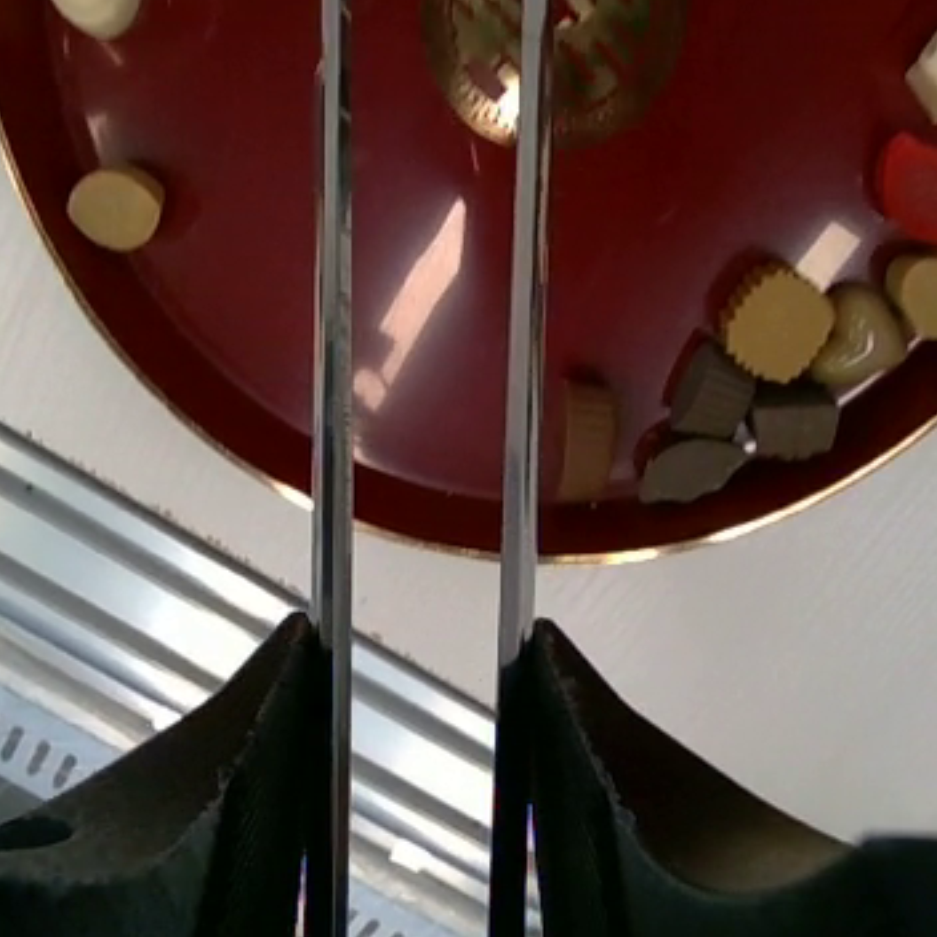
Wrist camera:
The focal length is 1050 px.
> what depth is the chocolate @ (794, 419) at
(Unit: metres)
0.292
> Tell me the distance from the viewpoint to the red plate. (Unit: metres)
0.271
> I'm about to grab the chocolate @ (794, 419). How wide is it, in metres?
0.024
